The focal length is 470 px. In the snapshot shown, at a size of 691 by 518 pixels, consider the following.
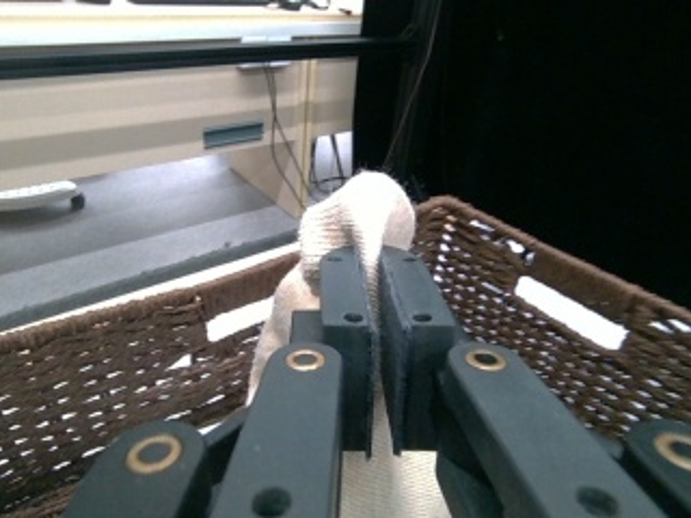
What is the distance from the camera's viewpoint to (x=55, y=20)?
1073 mm

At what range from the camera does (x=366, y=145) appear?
168.1 cm

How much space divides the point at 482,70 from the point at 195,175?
1.30m

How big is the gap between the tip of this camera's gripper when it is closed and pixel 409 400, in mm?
37

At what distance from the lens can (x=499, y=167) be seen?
5.013 ft

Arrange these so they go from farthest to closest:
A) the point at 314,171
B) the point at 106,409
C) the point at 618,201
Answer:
the point at 314,171, the point at 618,201, the point at 106,409

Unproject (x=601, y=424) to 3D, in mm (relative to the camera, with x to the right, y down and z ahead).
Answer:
(188, 122, 354)

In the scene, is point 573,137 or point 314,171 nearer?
point 573,137

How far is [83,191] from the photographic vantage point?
1899 mm

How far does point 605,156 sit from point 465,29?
57.6 cm

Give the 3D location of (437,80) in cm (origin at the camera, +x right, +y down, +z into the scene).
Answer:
(28.9, -56.6, 150.4)

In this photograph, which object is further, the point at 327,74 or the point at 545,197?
the point at 327,74

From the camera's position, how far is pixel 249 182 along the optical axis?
6.941ft

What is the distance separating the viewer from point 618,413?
1.116ft

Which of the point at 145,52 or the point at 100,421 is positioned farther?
the point at 145,52

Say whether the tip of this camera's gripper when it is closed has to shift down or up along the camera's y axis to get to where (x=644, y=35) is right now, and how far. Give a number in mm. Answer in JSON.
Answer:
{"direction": "up", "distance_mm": 518}

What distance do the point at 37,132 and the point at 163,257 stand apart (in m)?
0.53

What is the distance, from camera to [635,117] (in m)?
1.16

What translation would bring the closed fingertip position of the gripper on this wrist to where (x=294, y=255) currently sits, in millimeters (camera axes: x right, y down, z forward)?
(-40, -10, 219)

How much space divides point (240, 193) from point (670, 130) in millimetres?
1517

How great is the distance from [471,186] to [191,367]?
1481 millimetres

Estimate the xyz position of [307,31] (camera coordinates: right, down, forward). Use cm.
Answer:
(-12.0, -71.3, 145.7)

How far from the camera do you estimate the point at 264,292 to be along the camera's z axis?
12.66 inches

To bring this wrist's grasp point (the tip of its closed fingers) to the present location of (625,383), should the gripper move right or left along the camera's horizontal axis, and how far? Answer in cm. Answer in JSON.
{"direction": "right", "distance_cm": 18.9}

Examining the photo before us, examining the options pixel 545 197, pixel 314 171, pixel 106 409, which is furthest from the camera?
pixel 314 171

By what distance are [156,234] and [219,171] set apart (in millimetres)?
602

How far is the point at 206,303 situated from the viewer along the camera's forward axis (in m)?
0.29
